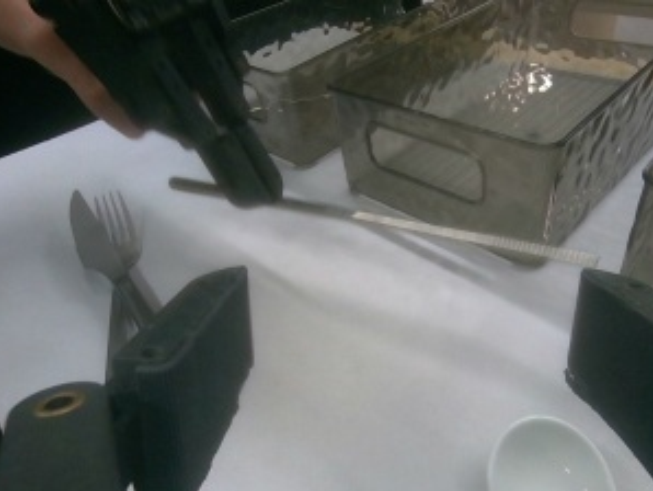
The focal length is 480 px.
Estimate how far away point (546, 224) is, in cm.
24.0
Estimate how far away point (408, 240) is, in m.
0.293
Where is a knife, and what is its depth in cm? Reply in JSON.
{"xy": [99, 255], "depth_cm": 30.4}
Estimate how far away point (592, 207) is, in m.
0.284
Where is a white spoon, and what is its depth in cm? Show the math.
Position in the image: (551, 481)
Opposite edges: (489, 471), (608, 471)
Apparent size = 608 - 489 = 119 px
True size ≈ 4.1 cm
Distance = focal length · true size / apparent size = 480 · 4.1 / 119 = 16.5 cm
